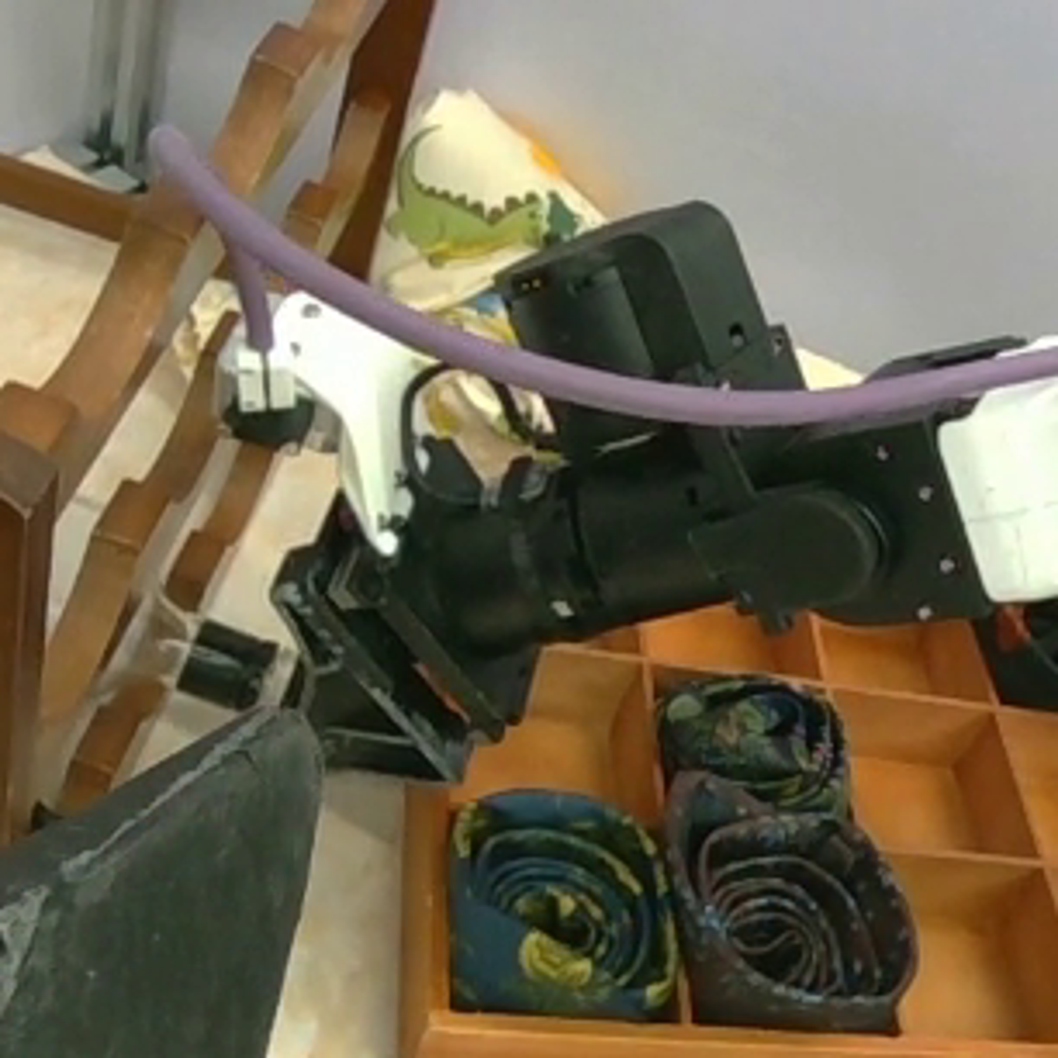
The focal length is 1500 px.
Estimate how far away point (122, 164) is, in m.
0.850
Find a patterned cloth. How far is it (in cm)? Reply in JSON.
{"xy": [561, 917], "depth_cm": 52.6}
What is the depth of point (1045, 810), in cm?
67.0
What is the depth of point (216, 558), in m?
0.593
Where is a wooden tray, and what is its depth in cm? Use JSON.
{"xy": [987, 786], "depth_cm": 66.2}
